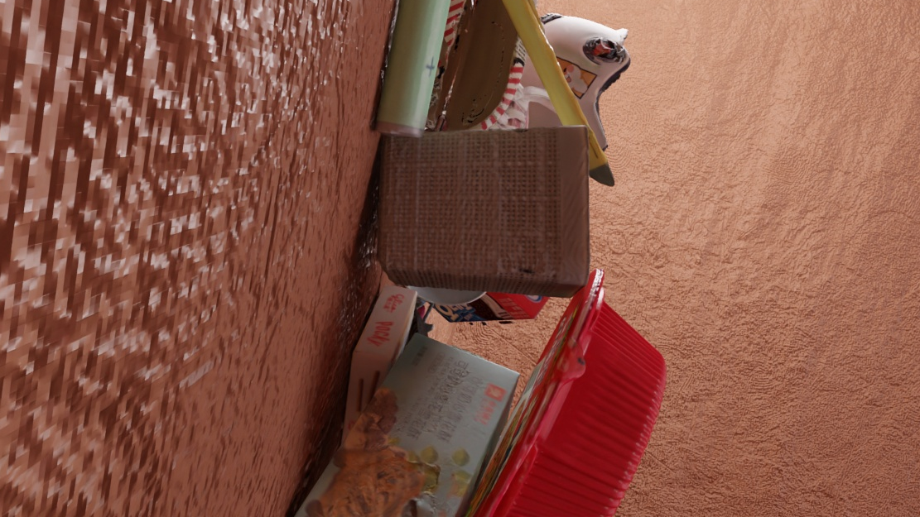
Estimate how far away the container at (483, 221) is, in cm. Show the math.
Edge pixels: (378, 211), (588, 211)
True size ≈ 12.4 cm
Size in pixels = 588 - 378 = 210 px
Focal length ≈ 760 px
Distance from the camera = focal length * true size / size in pixels = 760 * 12.4 / 210 = 44.9 cm
